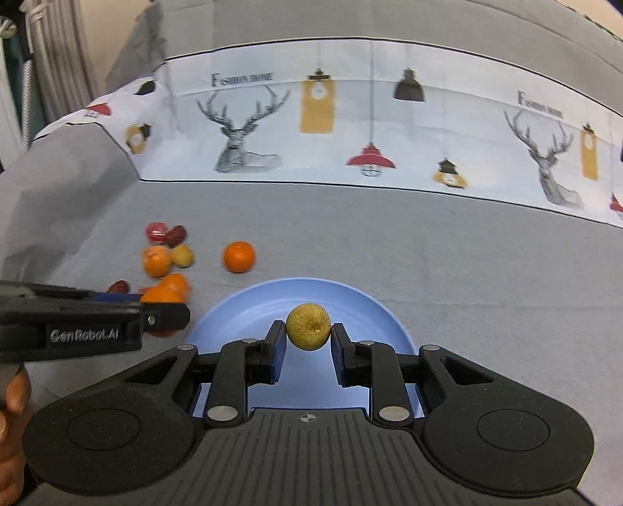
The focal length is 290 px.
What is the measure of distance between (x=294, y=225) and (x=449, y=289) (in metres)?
0.207

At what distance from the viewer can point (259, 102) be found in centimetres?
50.1

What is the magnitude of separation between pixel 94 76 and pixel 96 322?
1.123 metres

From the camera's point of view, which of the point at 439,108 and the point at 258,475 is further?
the point at 439,108

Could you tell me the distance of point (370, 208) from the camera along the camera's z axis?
395mm

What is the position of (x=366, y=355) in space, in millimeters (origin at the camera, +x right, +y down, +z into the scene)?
(21, 34, 102)

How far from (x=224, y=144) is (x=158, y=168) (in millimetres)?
140

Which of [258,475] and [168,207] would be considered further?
[168,207]

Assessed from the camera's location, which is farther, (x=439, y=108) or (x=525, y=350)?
(x=439, y=108)

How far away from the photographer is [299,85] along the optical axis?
1.566 feet

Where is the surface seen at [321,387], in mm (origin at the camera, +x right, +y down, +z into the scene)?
(10, 103, 225)

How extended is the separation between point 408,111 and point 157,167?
1.594 feet

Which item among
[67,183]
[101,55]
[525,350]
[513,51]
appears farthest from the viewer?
[101,55]

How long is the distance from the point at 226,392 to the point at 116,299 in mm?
151

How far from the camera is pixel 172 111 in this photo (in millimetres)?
521

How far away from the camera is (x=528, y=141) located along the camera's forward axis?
41.9 centimetres

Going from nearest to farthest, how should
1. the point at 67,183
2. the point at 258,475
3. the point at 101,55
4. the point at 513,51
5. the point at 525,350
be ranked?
the point at 258,475, the point at 525,350, the point at 67,183, the point at 513,51, the point at 101,55

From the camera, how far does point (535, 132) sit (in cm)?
41.1

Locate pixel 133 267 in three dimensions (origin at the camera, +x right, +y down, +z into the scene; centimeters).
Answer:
(-23.1, 0.7, 33.5)

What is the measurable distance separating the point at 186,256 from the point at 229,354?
0.265m

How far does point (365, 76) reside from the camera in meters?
0.446

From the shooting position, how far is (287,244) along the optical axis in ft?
1.161

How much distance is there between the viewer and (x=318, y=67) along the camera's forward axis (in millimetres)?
457
